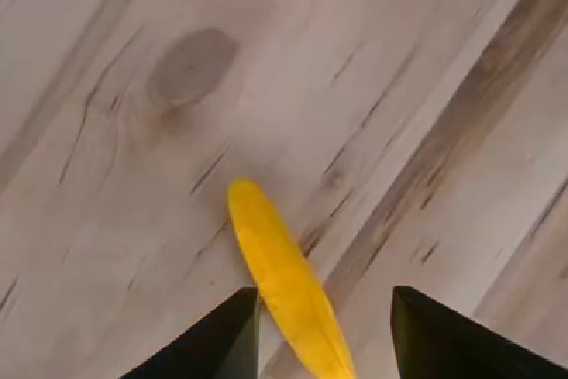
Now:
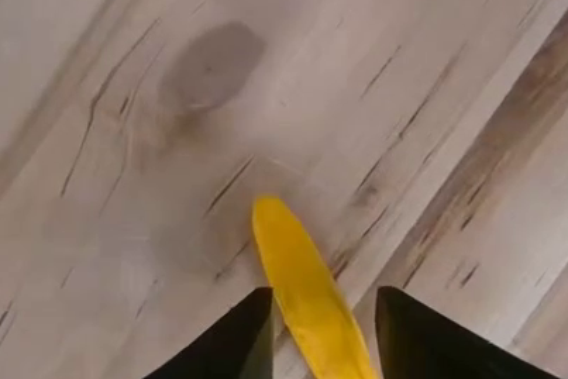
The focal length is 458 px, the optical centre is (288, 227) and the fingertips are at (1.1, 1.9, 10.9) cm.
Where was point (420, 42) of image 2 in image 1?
[379, 40]
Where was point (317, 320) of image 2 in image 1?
[288, 290]
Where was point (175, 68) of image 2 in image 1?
[159, 68]
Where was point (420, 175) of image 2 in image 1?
[382, 160]
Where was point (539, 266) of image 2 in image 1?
[496, 243]
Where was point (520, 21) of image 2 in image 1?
[471, 19]
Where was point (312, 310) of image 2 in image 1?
[283, 281]
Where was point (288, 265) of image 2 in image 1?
[262, 243]
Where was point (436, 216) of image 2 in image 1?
[398, 196]
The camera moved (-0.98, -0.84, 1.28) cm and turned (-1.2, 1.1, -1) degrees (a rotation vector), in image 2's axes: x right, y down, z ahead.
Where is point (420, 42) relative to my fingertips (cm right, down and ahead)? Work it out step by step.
In image 1: (379, 40)
Lens distortion: small
Corrected for the turn = (379, 40) rotated by (1.2, -1.1, 1) degrees = (374, 31)
Disparity in x = 374 - 420 = -46 px
Pixels from centre = 374 - 288 = 86 px
Depth = (focal length · move right - pixels from centre · move ahead) / disparity = (458 · (-0.98) - 86 · 1.28) / (-46) = (-448.84 - 110.08) / (-46) = -558.92 / (-46) = 12.2 cm
Right of the camera = (x - centre x) · depth / focal length = (420 - 288) · 12.2 / 458 = 3.5 cm
Down from the camera = (y - centre y) · depth / focal length = (42 - 227) · 12.2 / 458 = -4.9 cm
Offset = (right, down, depth) - fingertips = (3.5, -4.9, 12.2) - (1.1, 1.9, 10.9) = (2.4, -6.8, 1.3) cm
Between the fingers? no
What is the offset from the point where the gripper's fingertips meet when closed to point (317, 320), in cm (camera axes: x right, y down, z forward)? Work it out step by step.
In image 1: (288, 290)
Lens distortion: small
Corrected for the turn = (288, 290) rotated by (1.2, -1.1, 1) degrees = (278, 280)
Disparity in y = 280 - 320 = -40 px
Pixels from centre = 280 - 227 = 53 px
Depth = (focal length · move down - pixels from centre · move ahead) / disparity = (458 · (-0.84) - 53 · 1.28) / (-40) = (-384.72 - 67.84) / (-40) = -452.56 / (-40) = 11.3 cm
Right of the camera = (x - centre x) · depth / focal length = (317 - 288) · 11.3 / 458 = 0.7 cm
Down from the camera = (y - centre y) · depth / focal length = (320 - 227) · 11.3 / 458 = 2.3 cm
Offset = (right, down, depth) - fingertips = (0.7, 2.3, 11.3) - (1.1, 1.9, 10.9) = (-0.4, 0.4, 0.4) cm
Between the fingers? yes
